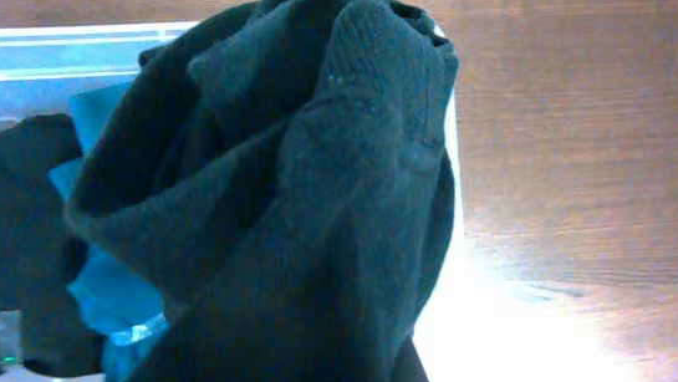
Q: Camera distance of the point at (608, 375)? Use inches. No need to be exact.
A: Around 16 in.
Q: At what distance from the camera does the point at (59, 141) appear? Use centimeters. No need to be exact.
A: Around 27 cm.
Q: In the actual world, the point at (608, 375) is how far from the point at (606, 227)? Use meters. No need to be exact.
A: Around 0.15 m.
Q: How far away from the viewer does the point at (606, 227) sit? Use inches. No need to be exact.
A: Around 16 in.
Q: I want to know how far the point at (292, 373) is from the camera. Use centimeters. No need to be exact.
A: Around 7 cm.
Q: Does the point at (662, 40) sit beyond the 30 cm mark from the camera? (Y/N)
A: Y.
